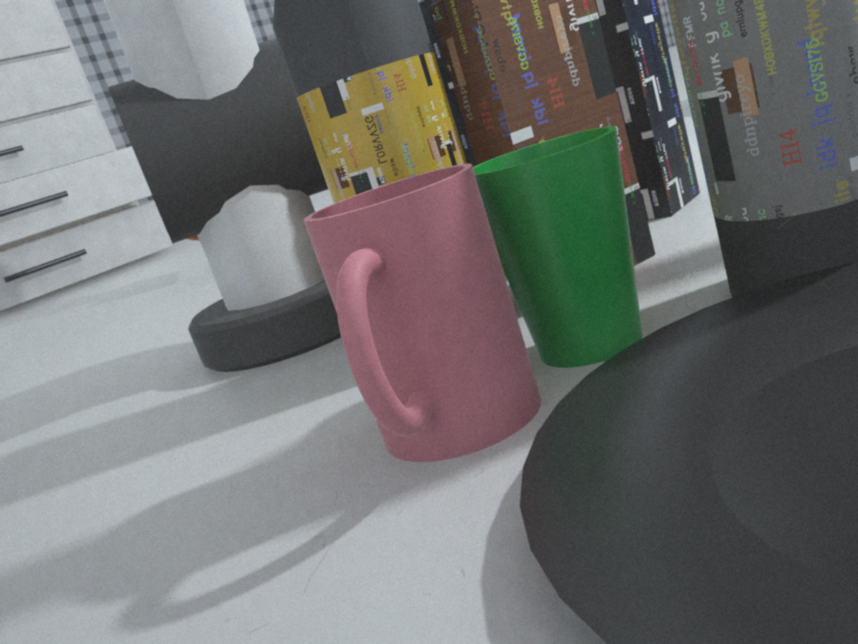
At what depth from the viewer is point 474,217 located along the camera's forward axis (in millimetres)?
286

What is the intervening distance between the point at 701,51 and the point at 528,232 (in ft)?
0.331

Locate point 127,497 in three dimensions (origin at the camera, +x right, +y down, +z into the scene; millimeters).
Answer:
(-141, 82, 363)

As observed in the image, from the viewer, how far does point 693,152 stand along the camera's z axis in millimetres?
783

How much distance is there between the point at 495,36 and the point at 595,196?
134mm

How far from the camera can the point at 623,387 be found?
276 mm

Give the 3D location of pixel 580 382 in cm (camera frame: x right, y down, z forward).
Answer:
(5.6, 2.2, 28.5)

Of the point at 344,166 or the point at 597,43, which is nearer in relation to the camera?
the point at 344,166

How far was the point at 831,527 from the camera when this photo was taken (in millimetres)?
186

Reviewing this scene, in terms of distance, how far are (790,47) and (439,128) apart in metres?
0.166

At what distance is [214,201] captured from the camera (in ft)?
1.653

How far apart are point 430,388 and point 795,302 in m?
0.146

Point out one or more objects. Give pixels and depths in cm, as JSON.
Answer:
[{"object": "mug", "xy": [427, 315], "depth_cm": 27.9}]

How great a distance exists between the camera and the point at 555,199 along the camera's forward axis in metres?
0.312

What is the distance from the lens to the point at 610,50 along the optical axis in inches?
20.88

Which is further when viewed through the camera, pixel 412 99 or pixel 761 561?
pixel 412 99

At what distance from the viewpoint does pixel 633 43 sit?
0.521 meters

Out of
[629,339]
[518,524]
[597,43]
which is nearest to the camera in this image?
[518,524]
